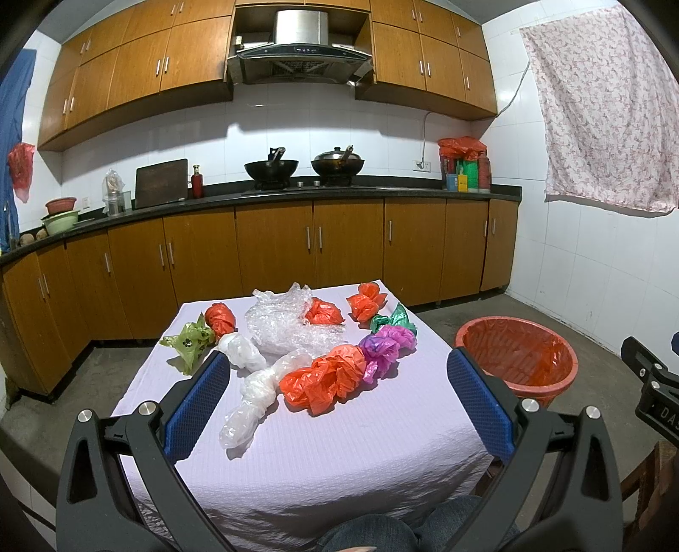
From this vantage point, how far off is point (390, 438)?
0.27 meters
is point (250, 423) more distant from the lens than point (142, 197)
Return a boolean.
false
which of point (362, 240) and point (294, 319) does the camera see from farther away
point (362, 240)
